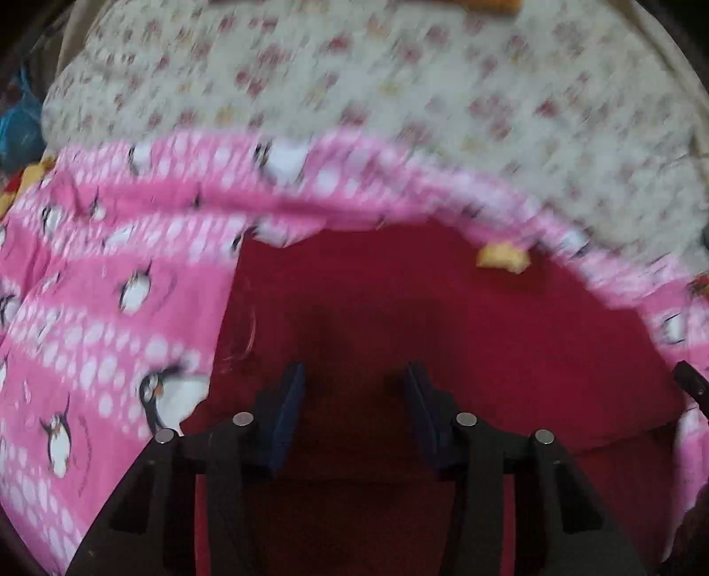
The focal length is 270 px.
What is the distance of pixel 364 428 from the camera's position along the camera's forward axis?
116mm

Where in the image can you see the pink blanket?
[102,284]

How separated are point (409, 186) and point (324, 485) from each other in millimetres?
225

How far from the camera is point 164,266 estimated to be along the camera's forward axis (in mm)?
188

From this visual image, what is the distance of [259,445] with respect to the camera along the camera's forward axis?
66 mm

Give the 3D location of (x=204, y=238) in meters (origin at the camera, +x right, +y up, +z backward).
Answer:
(-0.138, 0.054, -0.219)

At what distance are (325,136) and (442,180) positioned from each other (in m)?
0.106

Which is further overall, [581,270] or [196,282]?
[581,270]

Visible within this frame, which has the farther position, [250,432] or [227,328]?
[227,328]

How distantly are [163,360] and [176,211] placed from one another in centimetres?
18.6

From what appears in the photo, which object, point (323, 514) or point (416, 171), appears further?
point (416, 171)

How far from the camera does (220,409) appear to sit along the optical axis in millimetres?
112

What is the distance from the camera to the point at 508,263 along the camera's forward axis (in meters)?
0.217

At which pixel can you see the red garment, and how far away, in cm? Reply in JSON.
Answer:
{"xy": [399, 319], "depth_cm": 16.3}

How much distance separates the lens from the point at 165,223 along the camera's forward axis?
0.229 meters

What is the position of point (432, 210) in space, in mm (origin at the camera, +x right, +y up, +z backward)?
(69, 78, -227)

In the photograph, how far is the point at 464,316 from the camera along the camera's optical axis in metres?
0.172

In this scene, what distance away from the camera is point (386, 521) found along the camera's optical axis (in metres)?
0.089

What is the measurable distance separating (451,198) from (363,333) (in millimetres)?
146
